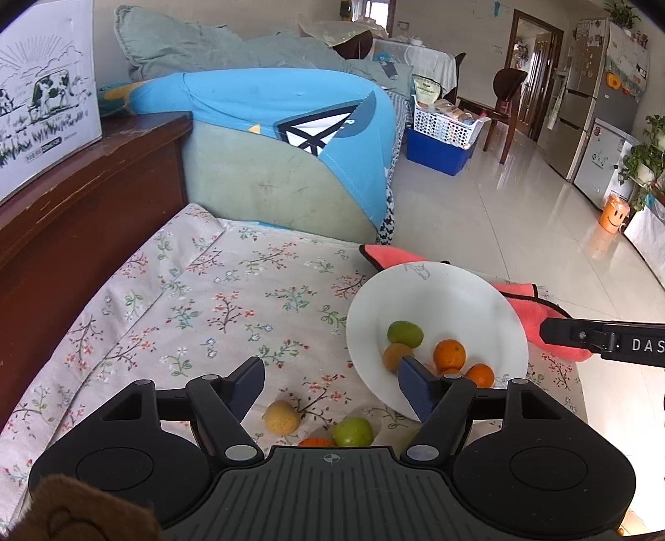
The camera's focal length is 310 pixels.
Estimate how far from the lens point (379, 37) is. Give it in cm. 161.5
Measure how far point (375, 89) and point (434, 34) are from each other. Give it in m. 4.485
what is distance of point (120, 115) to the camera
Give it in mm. 373
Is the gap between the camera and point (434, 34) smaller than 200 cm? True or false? False
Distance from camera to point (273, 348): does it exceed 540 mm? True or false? False
